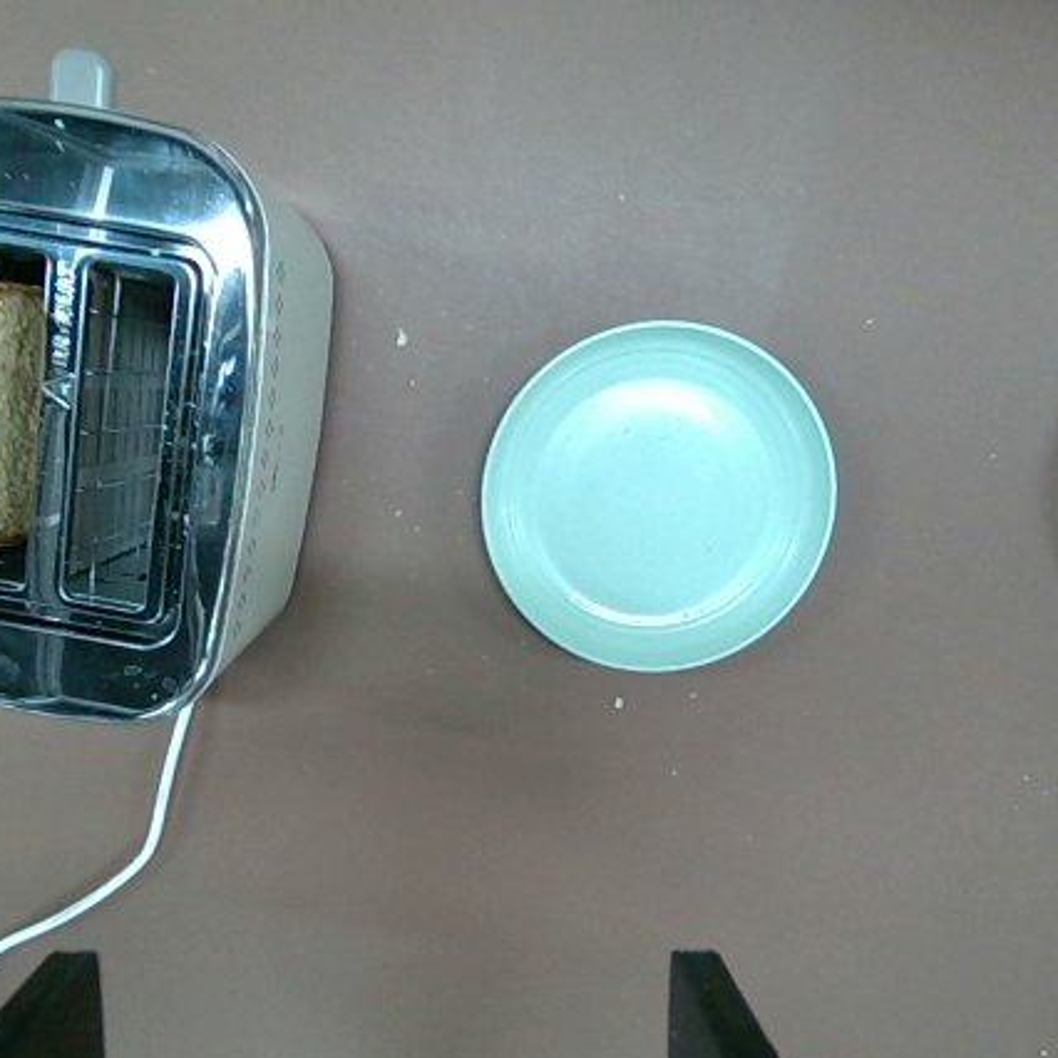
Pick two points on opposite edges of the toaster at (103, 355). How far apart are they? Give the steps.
True size ≈ 24.2 cm
Edge pixels: (82, 716), (118, 116)
Size in the image = sqrt((118 - 82)^2 + (716 - 116)^2) = 601 px
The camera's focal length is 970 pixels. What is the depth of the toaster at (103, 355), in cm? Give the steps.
Distance from the camera = focal length * true size / size in the image = 970 * 24.2 / 601 = 39.1 cm
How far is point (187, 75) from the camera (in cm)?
52.5
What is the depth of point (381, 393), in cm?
55.9
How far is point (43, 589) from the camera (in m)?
0.406
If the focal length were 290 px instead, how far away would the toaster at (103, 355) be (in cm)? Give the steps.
Distance from the camera = focal length * true size / size in the image = 290 * 24.2 / 601 = 11.7 cm
